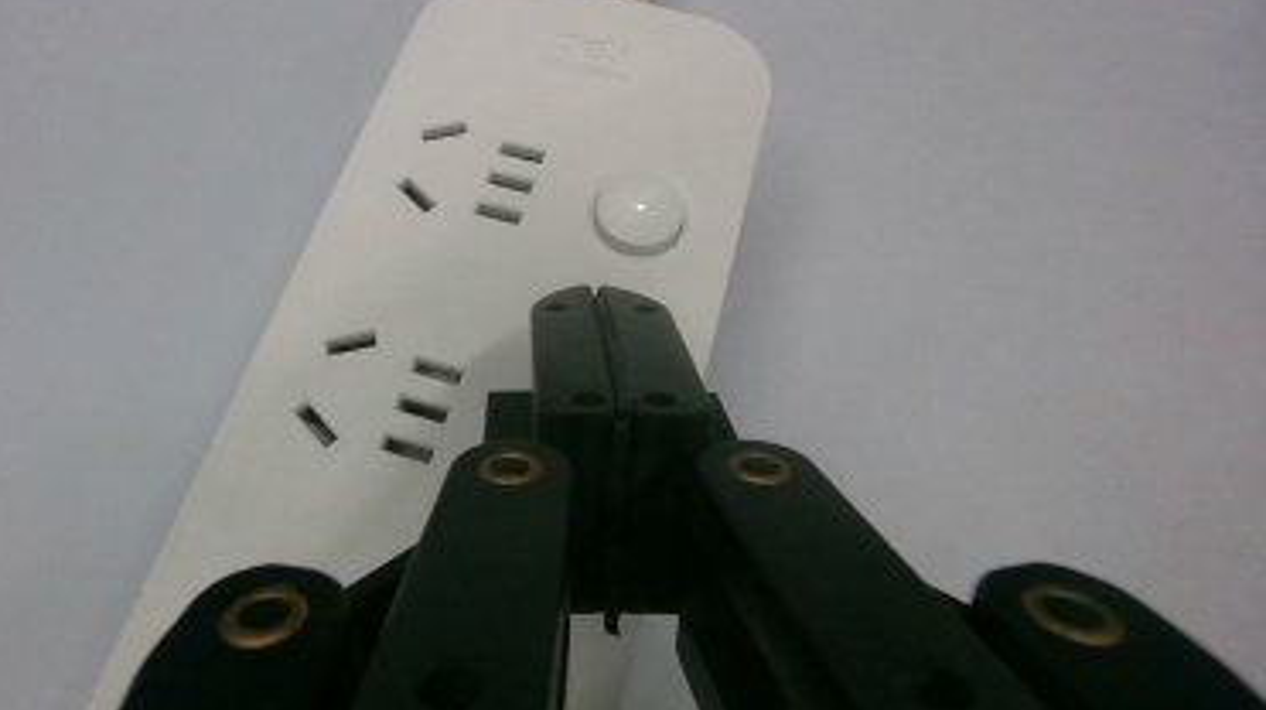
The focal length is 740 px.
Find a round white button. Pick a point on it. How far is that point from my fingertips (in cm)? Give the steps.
Where the fingertips would meet: at (575, 357), depth ≈ 10.8 cm
Round white button: at (639, 213), depth ≈ 12.4 cm
Forward = object depth - fingertip depth = 12.4 - 10.8 = 1.6 cm
Right of the fingertips ≈ 1.2 cm
Down from the fingertips ≈ -2.5 cm
Total distance = sqrt(forward^2 + right^2 + down^2) = sqrt(1.6^2 + 1.2^2 + (-2.5)^2) = 3.2 cm
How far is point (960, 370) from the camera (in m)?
0.15
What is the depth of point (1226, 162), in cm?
16.5
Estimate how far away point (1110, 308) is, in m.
0.15
